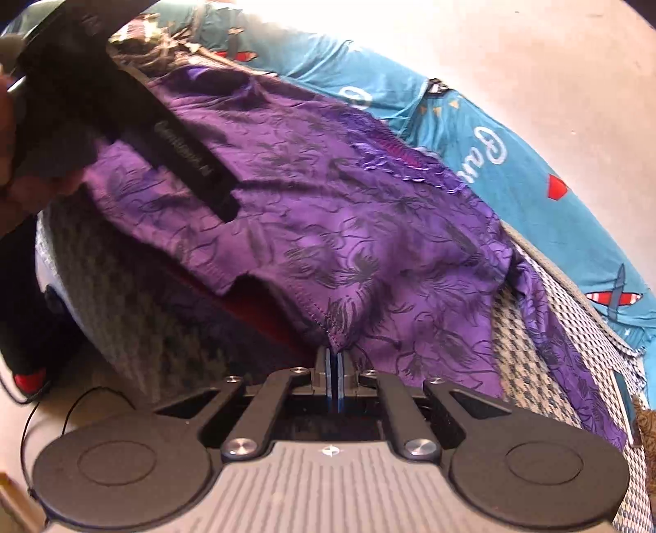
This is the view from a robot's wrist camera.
From the viewpoint of this photo, the point at (517, 262) is 36.0 cm away.
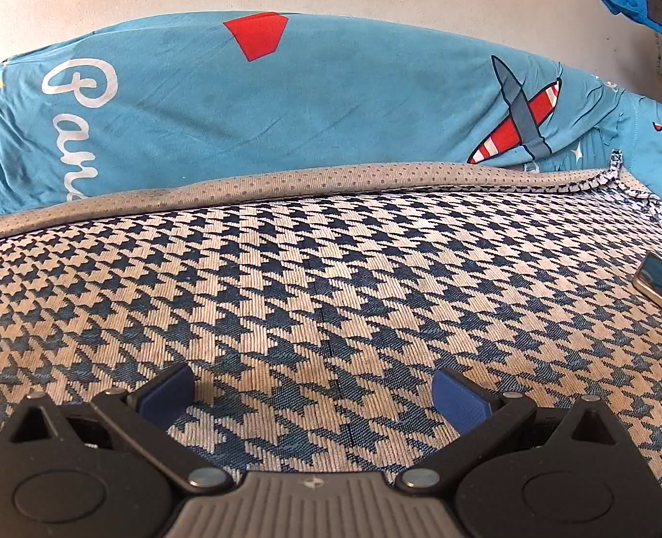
From the viewpoint of this photo, the point at (276, 178) is 29.3 cm away.
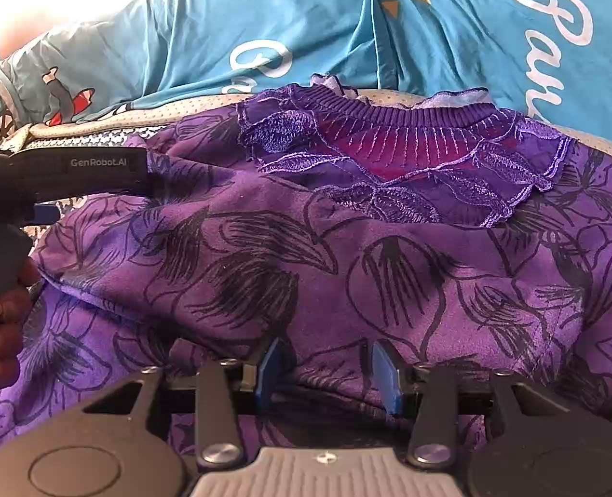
From the viewpoint of this photo, the point at (87, 186) is 16.9 cm away.
